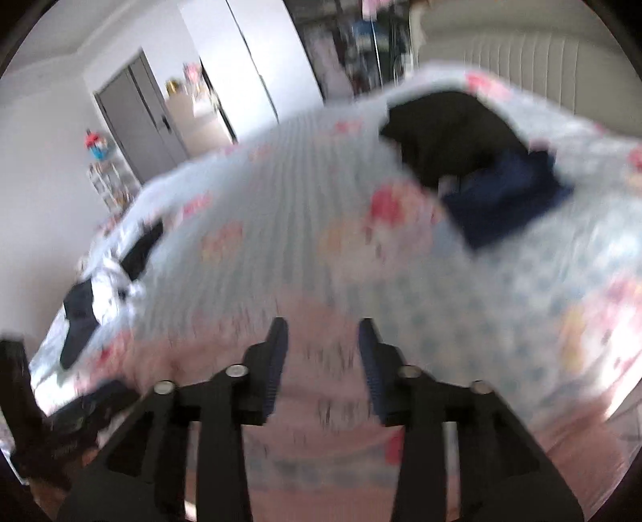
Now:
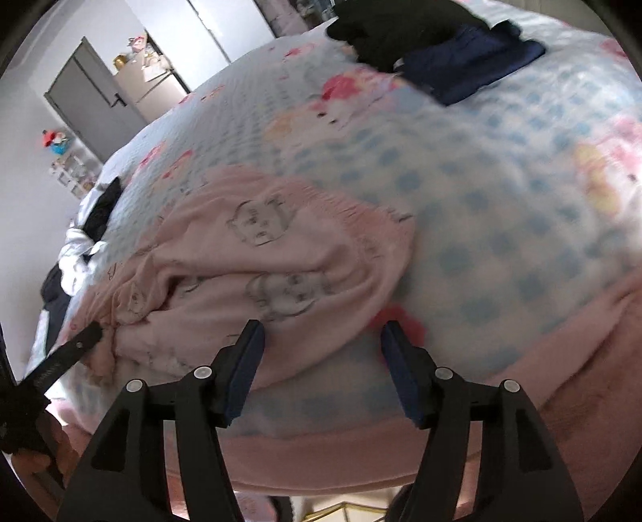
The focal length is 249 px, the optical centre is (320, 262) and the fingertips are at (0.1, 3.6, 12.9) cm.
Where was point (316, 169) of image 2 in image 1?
[364, 313]
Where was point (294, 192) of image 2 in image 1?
[343, 336]
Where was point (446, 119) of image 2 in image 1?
[471, 274]
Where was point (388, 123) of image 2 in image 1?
[425, 272]
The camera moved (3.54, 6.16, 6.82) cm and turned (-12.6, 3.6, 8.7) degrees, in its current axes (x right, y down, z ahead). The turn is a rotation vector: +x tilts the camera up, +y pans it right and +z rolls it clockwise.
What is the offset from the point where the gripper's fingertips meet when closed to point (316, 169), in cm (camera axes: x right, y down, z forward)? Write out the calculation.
Match in image 1: (364, 313)
Lens distortion: too large to triangulate
Depth by eye ~ 19.2 cm
Right of the camera ~ -0.3 cm
Down from the camera ~ -7.6 cm
From the fingertips = (right, down, depth) - fingertips = (-0.3, -7.6, 19.2) - (0.1, 3.6, 12.9) = (-0.4, -11.2, 6.3) cm
Is that point where the fingertips would close? no
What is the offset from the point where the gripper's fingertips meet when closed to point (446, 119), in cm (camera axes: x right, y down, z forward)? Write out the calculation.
Match in image 1: (471, 274)
Lens distortion: too large to triangulate
Depth by eye ~ 16.7 cm
Right of the camera ~ 10.9 cm
Down from the camera ~ -12.3 cm
From the fingertips = (right, down, depth) - fingertips = (10.9, -12.3, 16.7) - (0.1, 3.6, 12.9) = (10.8, -15.9, 3.8) cm
Is that point where the fingertips would close? no
